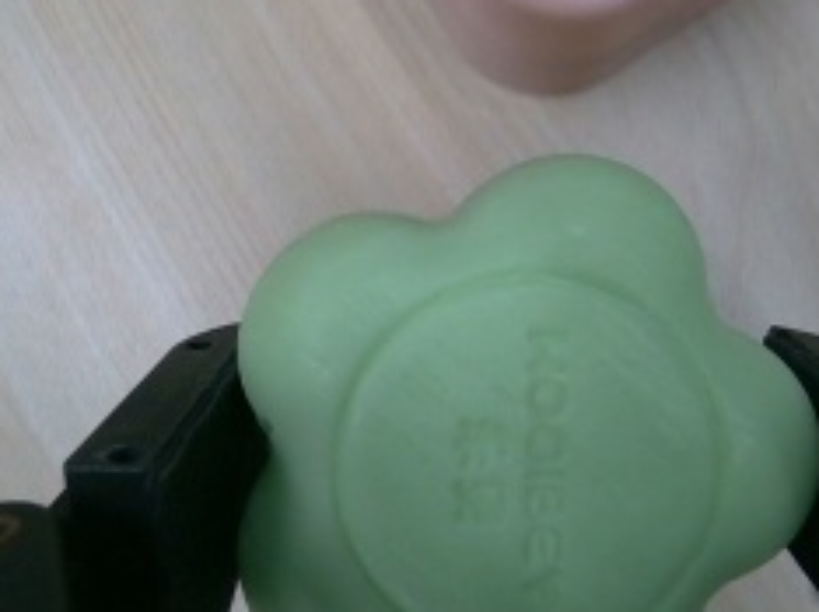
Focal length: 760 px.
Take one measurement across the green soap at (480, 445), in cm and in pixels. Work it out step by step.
Physical size: about 5.5 cm
Opposite edges: (274, 445), (817, 445)
Size in the image = 817 - 274 = 543 px
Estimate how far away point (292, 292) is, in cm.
7.2
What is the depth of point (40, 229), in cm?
14.7
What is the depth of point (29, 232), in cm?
14.7
